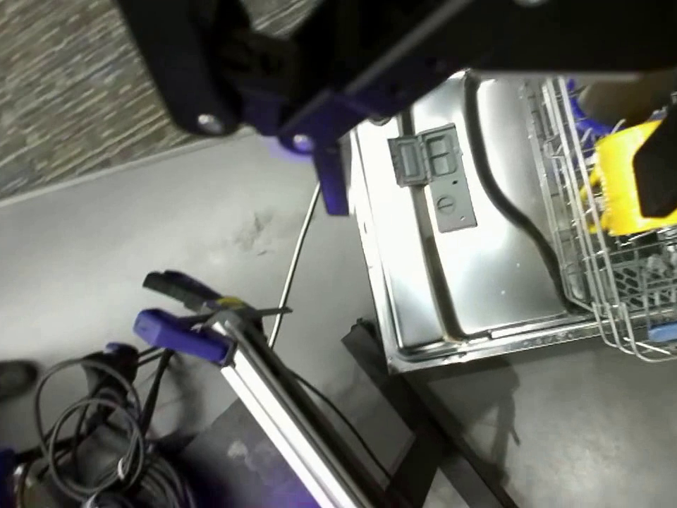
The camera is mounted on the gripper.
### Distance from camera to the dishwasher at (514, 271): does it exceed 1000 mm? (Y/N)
N

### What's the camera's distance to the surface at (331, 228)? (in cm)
Maybe 50.2 cm.

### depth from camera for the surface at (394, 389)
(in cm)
I'd estimate 45.3 cm.

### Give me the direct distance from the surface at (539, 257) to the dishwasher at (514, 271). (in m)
I'd say 0.024 m.

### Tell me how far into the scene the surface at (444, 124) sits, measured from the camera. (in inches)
Roughly 17.6 in.

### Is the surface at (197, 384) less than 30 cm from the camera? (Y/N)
N

